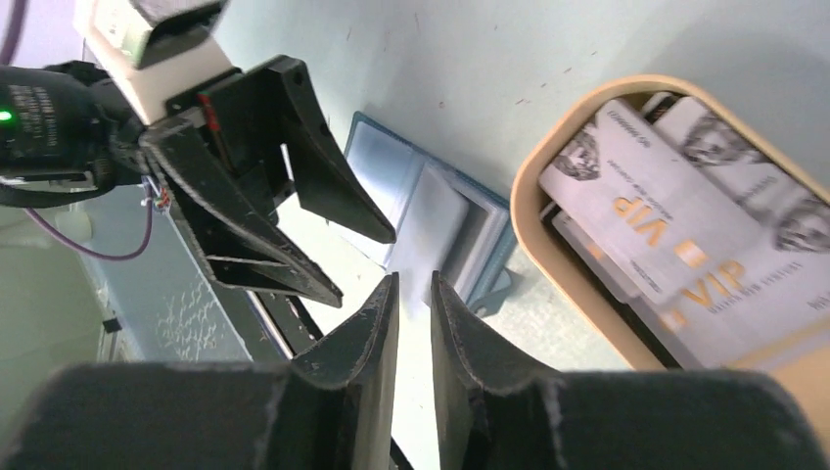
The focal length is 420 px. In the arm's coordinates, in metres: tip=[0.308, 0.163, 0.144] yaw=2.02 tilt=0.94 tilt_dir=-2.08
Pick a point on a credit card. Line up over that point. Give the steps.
Credit card: pixel (658, 217)
Spot straight below the gripper: (517, 246)
Error right in the picture: about 0.060 m
Error up in the picture: about 0.018 m
Picture right, in the arm's axes = (cos(yaw), sin(yaw)) = (cos(2.02), sin(2.02)) = (-0.434, 0.901)
Picture up, in the arm's axes = (-sin(yaw), cos(yaw)) = (-0.901, -0.434)
Move = error right * picture right + error up * picture up = 0.060 * (-0.434, 0.901) + 0.018 * (-0.901, -0.434) = (-0.042, 0.046) m
Target = tip + move = (0.308, 0.163) + (-0.042, 0.046) = (0.266, 0.209) m
Length of the move = sqrt((-0.042)^2 + 0.046^2) = 0.062 m
Lined up before the move (within 0.02 m)? 0.062 >= 0.02, so no
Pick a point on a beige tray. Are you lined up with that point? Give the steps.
Beige tray: pixel (803, 376)
Spot straight below the gripper: (517, 246)
Error right in the picture: about 0.119 m
Error up in the picture: about -0.050 m
Picture right, in the arm's axes = (cos(yaw), sin(yaw)) = (cos(2.02), sin(2.02)) = (-0.434, 0.901)
Picture up, in the arm's axes = (-sin(yaw), cos(yaw)) = (-0.901, -0.434)
Move = error right * picture right + error up * picture up = 0.119 * (-0.434, 0.901) + (-0.050) * (-0.901, -0.434) = (-0.007, 0.129) m
Target = tip + move = (0.308, 0.163) + (-0.007, 0.129) = (0.301, 0.292) m
Length of the move = sqrt((-0.007)^2 + 0.129^2) = 0.129 m
Lined up (within 0.02 m)? 0.129 >= 0.02, so no
